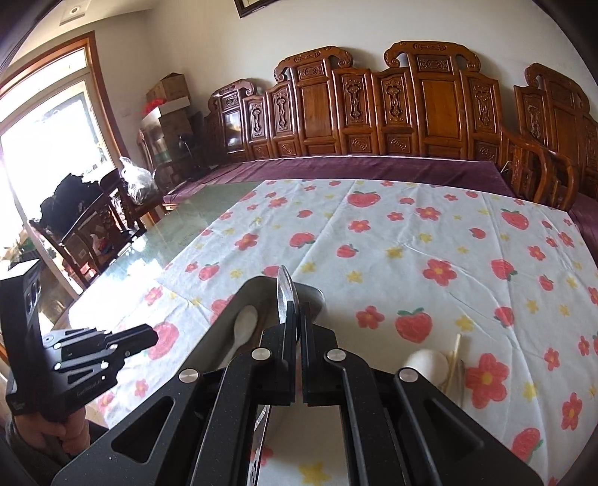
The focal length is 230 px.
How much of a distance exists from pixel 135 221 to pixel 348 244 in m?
1.39

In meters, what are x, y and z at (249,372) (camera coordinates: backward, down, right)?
(-0.069, 0.041, -0.017)

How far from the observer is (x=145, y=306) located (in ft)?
1.32

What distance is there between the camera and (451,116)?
78.8cm

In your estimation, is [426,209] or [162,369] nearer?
[162,369]

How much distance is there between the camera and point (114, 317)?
39.6 cm

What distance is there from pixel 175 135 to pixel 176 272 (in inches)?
64.57

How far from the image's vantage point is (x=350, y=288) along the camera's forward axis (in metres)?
0.33

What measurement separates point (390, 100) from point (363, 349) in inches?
46.73

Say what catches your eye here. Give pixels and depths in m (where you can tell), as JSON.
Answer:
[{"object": "tray", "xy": [224, 317], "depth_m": 0.281}, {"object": "spoon", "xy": [285, 298]}]

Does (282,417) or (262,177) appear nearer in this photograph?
(282,417)

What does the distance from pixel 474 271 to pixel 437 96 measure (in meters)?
1.02

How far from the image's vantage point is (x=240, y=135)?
1.52m

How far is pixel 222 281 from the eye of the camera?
1.347 ft

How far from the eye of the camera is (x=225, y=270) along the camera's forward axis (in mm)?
432

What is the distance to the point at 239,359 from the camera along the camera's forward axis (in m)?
0.07

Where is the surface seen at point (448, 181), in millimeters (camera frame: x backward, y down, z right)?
(-715, -273, 578)

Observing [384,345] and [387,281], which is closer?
[384,345]
